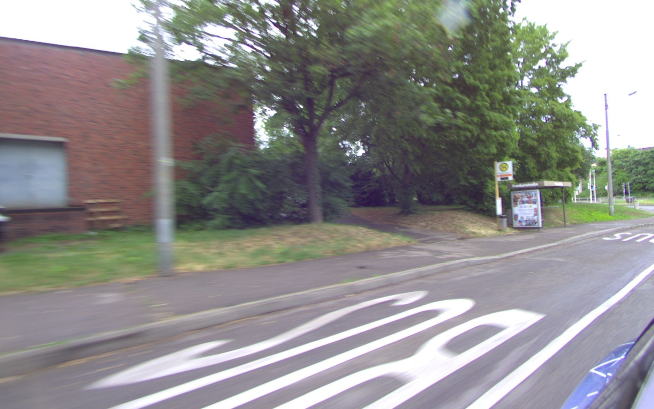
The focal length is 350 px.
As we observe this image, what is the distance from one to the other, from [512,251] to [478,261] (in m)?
2.35

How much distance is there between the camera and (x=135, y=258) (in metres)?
7.20

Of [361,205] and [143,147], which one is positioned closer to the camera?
[143,147]

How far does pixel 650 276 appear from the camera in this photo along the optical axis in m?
7.04

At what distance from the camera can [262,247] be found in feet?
30.5

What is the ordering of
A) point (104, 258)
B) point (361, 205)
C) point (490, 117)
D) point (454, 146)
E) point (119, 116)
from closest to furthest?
point (104, 258), point (119, 116), point (490, 117), point (454, 146), point (361, 205)

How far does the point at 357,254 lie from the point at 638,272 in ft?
20.1

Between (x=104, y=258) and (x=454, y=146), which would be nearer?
(x=104, y=258)

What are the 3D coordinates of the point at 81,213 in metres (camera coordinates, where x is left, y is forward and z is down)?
(7.68, 10.75, 0.25)

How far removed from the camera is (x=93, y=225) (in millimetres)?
11858

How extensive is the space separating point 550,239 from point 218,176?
42.2 ft

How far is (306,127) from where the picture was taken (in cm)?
1413

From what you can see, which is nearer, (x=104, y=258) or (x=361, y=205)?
(x=104, y=258)

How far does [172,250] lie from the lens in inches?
321

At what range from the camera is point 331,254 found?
965 cm

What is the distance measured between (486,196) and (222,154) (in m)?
14.8

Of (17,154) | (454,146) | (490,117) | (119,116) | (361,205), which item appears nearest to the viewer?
(17,154)

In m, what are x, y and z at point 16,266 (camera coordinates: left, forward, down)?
(5.60, 6.20, 1.08)

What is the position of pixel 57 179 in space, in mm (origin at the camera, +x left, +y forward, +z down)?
(9098, 11559, -820)

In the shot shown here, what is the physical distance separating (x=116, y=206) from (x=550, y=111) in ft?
83.1

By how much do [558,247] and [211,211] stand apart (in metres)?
11.9

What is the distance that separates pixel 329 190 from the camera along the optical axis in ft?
51.0

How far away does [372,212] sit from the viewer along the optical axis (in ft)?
76.0
